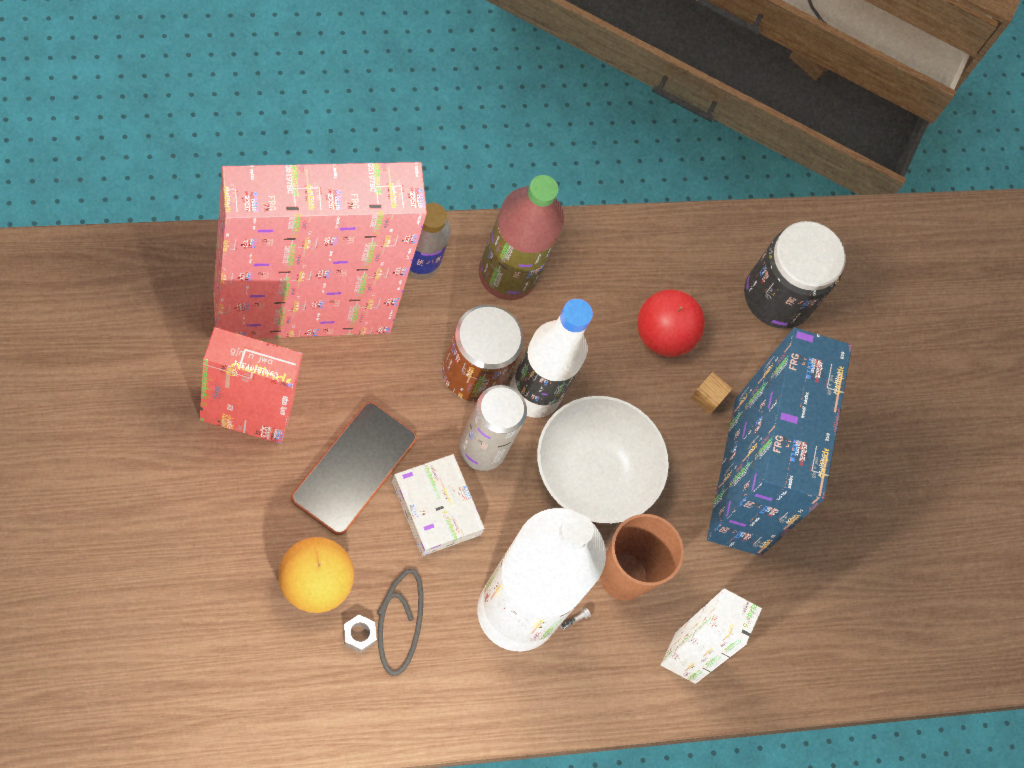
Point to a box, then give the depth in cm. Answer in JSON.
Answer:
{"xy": [248, 385], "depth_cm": 188.9}

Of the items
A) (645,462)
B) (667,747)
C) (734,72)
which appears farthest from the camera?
(734,72)

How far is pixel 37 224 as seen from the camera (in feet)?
10.020

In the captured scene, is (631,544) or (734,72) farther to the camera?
(734,72)

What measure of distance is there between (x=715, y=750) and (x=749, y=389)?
1038 millimetres

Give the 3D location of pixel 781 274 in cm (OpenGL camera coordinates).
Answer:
(30.0, 12.2, -208.4)

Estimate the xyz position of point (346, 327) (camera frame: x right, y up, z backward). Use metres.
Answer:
(-0.182, 0.062, -2.062)

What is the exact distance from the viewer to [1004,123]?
345.7cm

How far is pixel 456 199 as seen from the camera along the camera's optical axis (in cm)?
320.4

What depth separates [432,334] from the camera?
6.896 ft

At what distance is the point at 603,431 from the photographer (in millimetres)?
2086

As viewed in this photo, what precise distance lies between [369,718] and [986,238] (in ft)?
3.128

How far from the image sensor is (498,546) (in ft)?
6.652

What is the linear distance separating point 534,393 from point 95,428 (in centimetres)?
47.0

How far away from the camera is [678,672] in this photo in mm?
2005

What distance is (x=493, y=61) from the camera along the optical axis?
3.313 metres

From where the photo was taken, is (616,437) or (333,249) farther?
(616,437)

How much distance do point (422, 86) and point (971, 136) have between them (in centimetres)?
101.4

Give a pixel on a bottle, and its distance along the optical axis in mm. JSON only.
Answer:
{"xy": [553, 359], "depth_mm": 1947}
